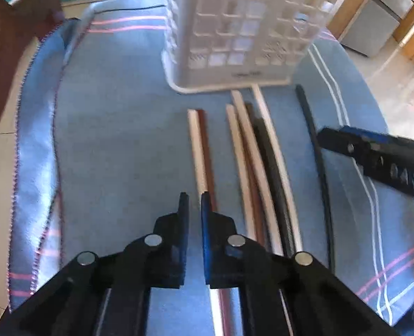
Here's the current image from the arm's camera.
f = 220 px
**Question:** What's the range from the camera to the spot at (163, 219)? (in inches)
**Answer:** Depth: 3.8 in.

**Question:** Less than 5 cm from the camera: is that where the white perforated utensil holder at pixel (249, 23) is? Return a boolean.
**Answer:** false

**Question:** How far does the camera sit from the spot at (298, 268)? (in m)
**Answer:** The depth is 0.067 m.

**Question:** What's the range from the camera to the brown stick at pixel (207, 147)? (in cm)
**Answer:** Close to 16.8 cm.

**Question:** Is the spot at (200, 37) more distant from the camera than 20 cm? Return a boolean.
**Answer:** false

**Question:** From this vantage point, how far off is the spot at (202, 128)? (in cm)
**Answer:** The camera is 17.3 cm from the spot at (202, 128).

